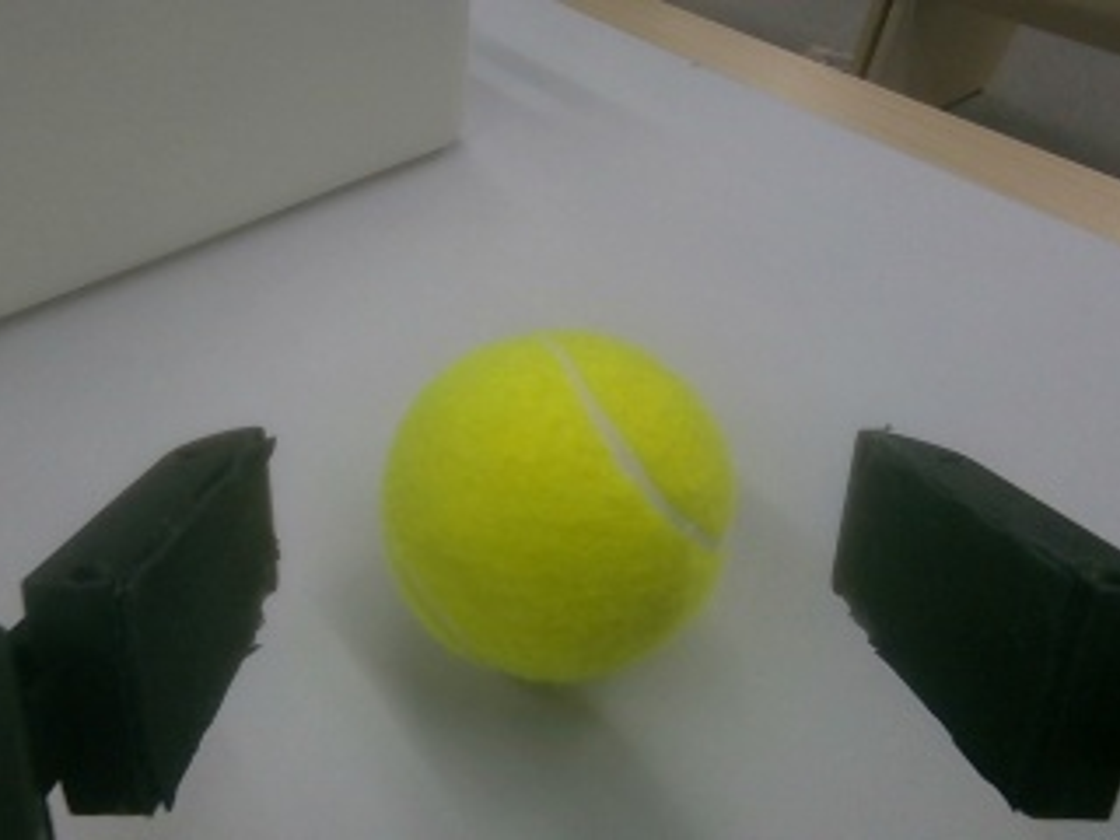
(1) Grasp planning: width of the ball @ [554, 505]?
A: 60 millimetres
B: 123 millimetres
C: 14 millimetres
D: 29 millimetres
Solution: A: 60 millimetres
